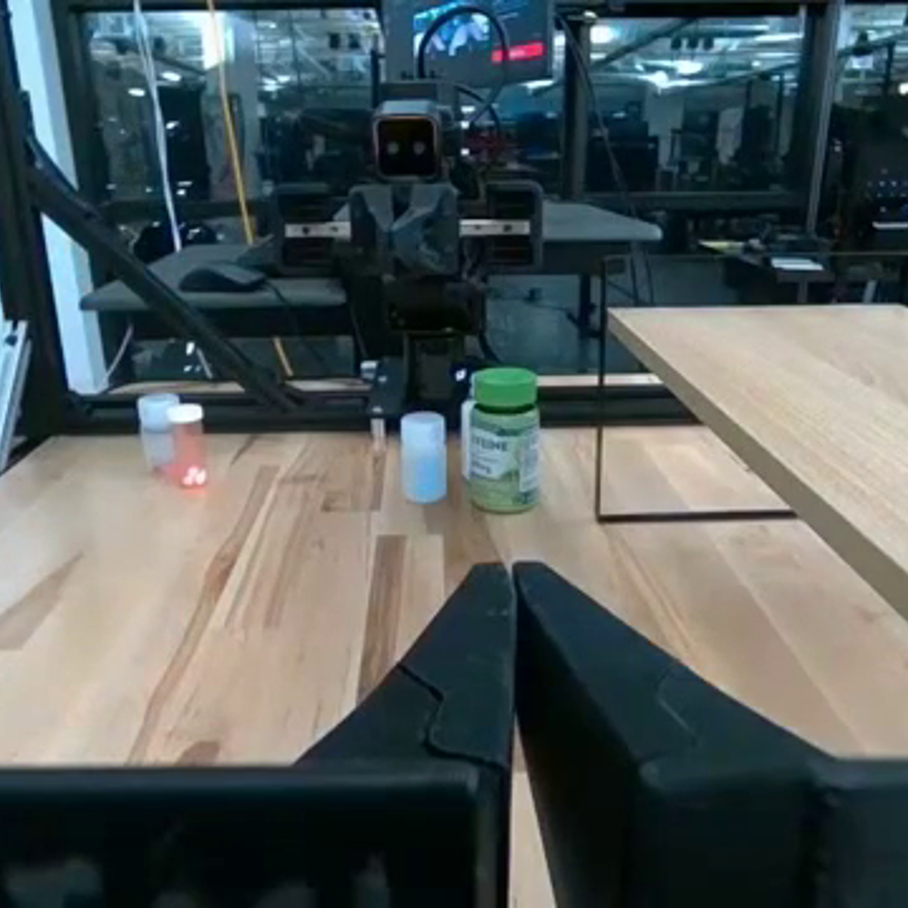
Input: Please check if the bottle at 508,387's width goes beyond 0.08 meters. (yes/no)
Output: No
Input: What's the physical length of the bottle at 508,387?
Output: 0.099 meters
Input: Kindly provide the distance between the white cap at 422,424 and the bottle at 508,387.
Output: 0.073 meters
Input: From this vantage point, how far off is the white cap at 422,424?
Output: 0.587 meters
